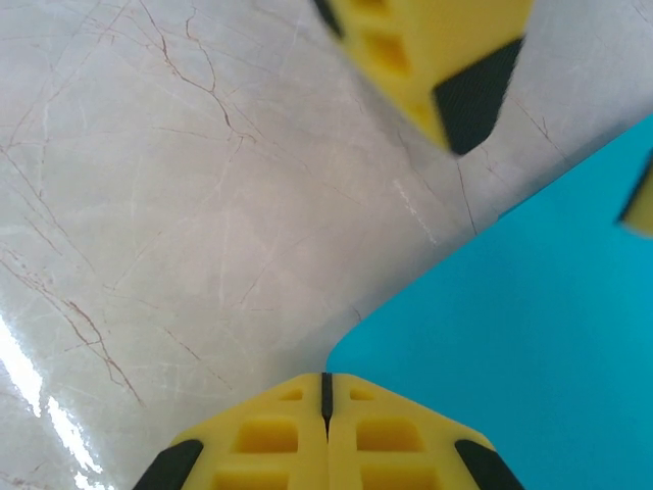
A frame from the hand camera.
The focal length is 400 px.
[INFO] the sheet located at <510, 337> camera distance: 5 inches
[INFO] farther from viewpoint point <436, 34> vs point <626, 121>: Point <626, 121>
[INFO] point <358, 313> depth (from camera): 5 inches
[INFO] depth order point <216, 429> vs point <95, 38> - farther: Point <95, 38>
